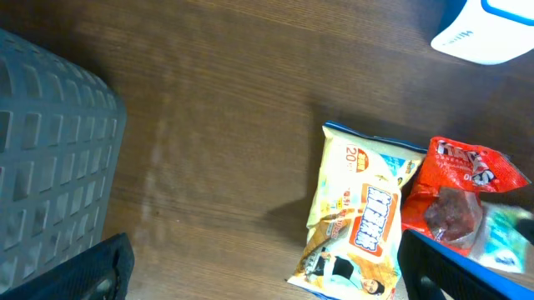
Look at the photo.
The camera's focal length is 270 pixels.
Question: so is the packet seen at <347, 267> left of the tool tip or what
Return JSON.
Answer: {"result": false}

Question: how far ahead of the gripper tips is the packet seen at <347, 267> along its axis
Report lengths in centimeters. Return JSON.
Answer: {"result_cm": 15}

